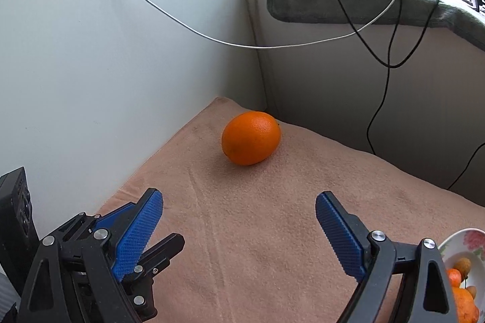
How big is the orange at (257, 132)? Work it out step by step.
Physical size ≈ 7.4 cm
Edges: (226, 156), (275, 119)
Size in the image = √((275 - 226)² + (156 - 119)²) = 61 px
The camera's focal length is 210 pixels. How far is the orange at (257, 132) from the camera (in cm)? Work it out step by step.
Distance = focal length × physical size / size in the image = 210 × 7.4 / 61 = 25.5 cm
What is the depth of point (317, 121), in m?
0.434
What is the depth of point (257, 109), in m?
0.502
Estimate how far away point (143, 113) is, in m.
0.272
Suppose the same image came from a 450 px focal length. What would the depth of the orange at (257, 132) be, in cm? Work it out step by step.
Distance = focal length × physical size / size in the image = 450 × 7.4 / 61 = 54.6 cm
